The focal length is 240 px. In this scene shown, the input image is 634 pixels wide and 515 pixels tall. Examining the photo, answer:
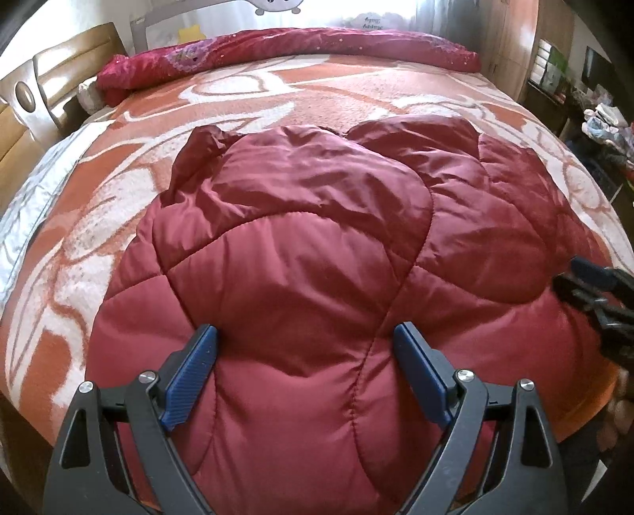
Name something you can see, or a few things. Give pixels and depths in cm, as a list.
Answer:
- quilted red coat (301, 277): 11.3 cm
- orange-and-white blanket (325, 103): 41.4 cm

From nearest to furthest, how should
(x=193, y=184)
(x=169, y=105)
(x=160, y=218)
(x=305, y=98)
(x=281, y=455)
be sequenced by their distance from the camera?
(x=281, y=455)
(x=160, y=218)
(x=193, y=184)
(x=305, y=98)
(x=169, y=105)

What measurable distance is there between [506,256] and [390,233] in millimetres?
72

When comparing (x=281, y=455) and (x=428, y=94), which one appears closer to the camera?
(x=281, y=455)

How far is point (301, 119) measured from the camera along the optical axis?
0.38 metres

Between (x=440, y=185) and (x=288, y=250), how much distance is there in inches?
4.27

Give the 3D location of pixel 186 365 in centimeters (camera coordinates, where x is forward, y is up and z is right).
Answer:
(7.8, -4.0, -4.5)

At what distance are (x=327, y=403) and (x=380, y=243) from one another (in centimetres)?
8.1

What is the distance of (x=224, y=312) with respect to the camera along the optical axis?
115 millimetres

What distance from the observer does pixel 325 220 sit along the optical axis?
0.13 metres

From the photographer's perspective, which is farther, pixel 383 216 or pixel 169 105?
pixel 169 105

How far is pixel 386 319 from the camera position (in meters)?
0.11

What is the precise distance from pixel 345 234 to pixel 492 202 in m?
0.10

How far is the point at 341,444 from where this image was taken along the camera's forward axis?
8.2cm

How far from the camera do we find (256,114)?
40.2 centimetres

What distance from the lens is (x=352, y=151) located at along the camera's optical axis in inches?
6.35

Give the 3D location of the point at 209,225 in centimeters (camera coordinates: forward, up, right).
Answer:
(14.1, 2.1, -5.9)

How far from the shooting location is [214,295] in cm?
11.9
